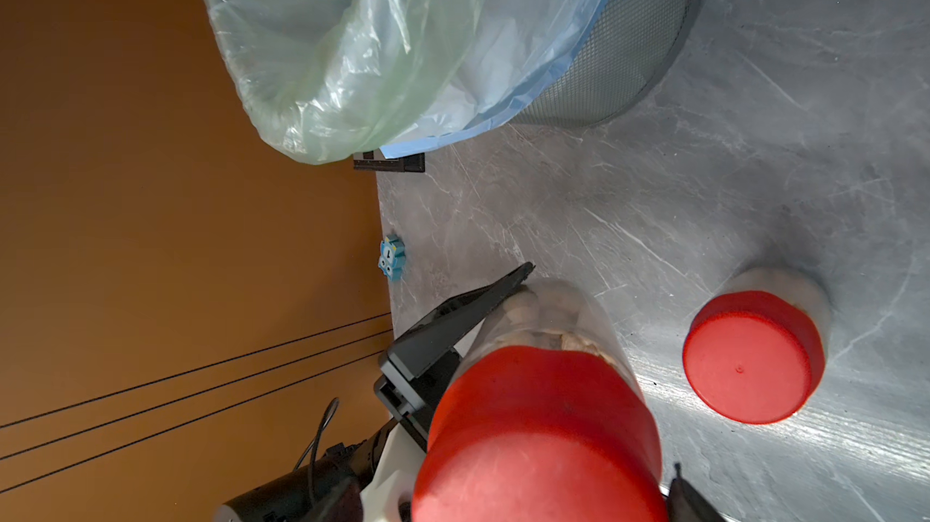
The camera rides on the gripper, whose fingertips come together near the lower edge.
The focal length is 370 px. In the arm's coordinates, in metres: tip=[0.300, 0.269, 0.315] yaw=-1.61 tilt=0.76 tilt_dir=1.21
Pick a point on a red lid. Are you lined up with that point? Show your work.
Red lid: at (752, 355)
Spot straight below the gripper: (515, 499)
Offset right in the image ≈ 0.023 m
Offset up in the image ≈ -0.011 m (as if seen from straight overhead; perspective puts the point's pixel above the landing spot)
Image right, in the arm's axes = (cos(yaw), sin(yaw)) = (cos(-1.61), sin(-1.61)) = (-0.039, -0.999)
Image up, in the arm's axes = (-sin(yaw), cos(yaw)) = (0.999, -0.039)
Move = offset right × image right + offset up × image up = 0.023 × (-0.039, -0.999) + (-0.011) × (0.999, -0.039) = (-0.012, -0.023) m
Goal = tip + move = (0.300, 0.269) + (-0.012, -0.023) = (0.288, 0.246) m
Length of the move = √((-0.012)² + (-0.023)²) = 0.026 m
Lined up (within 0.02 m)? 0.026 ≥ 0.02, so no
